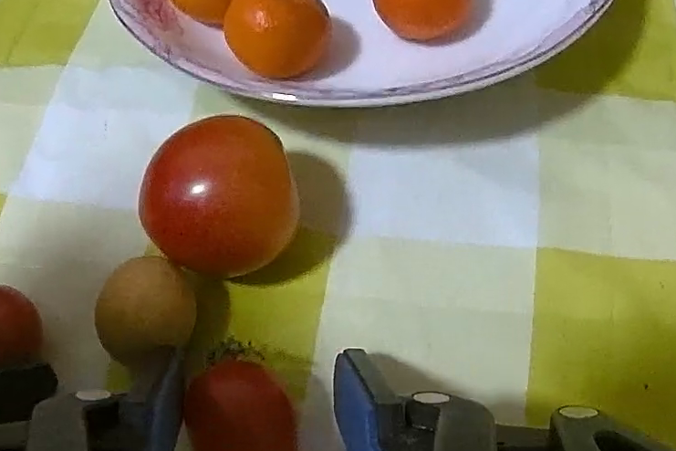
Ignore everything else; how wide is the red tomato at (217, 193)?
(a) 7.7 cm
(b) 2.2 cm
(c) 14.5 cm
(d) 4.1 cm
d
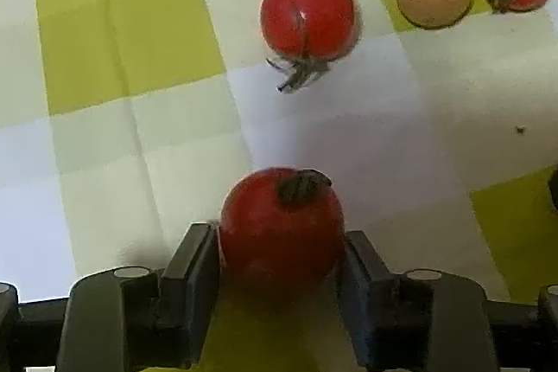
Ignore everything else; how wide is the small red tomato at (280, 221) in cm?
2.8 cm
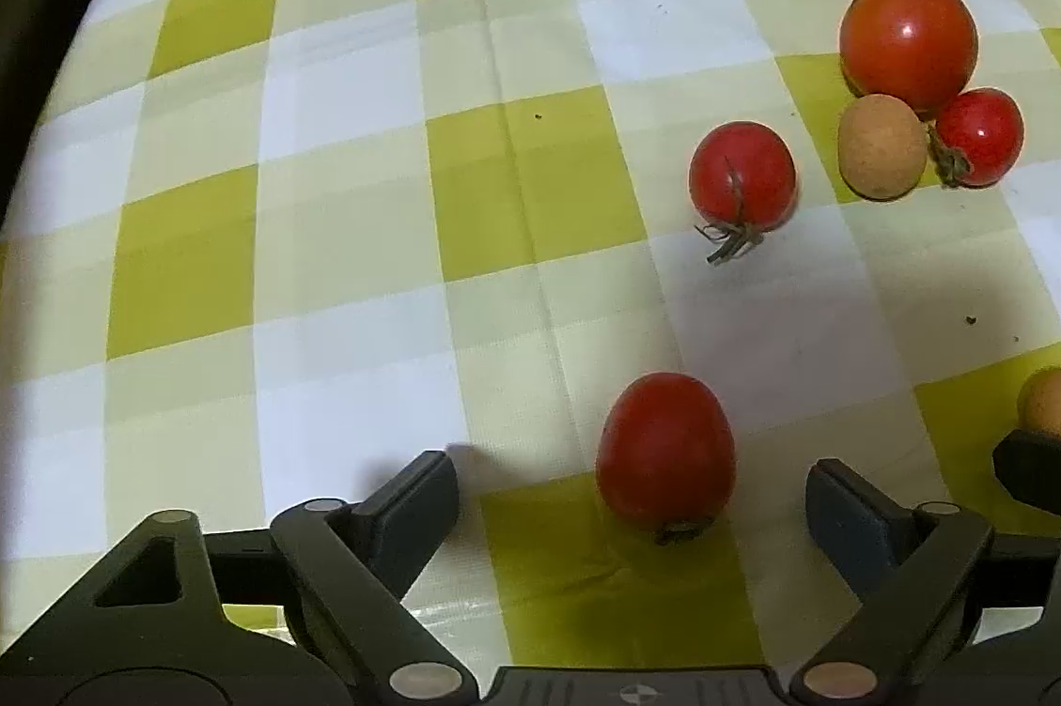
Ignore everything else; how wide is the oval cherry tomato at (741, 178)?
(a) 0.3 cm
(b) 1.3 cm
(c) 2.8 cm
(d) 0.6 cm
c
